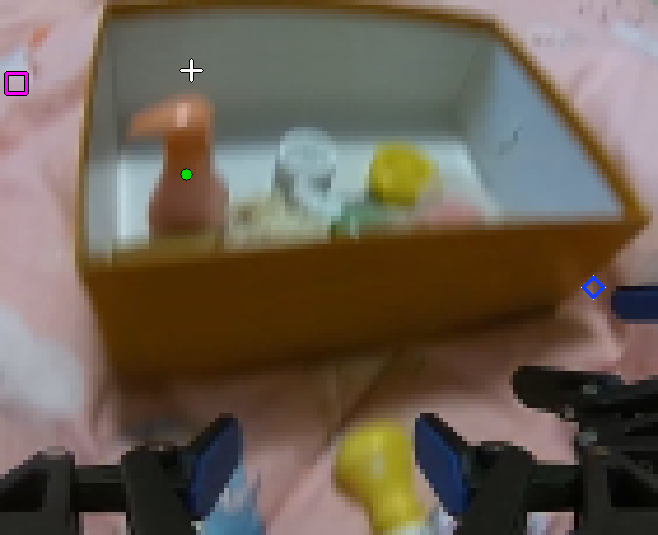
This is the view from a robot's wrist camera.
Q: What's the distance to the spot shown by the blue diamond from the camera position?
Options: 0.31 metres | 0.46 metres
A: 0.31 metres
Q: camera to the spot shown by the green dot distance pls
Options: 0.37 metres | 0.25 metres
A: 0.25 metres
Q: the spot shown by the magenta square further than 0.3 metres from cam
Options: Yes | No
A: Yes
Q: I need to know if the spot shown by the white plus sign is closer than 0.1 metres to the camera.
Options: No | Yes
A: No
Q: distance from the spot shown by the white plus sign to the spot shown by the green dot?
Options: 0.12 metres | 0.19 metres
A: 0.12 metres
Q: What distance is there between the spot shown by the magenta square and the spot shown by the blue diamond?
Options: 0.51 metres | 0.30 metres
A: 0.51 metres
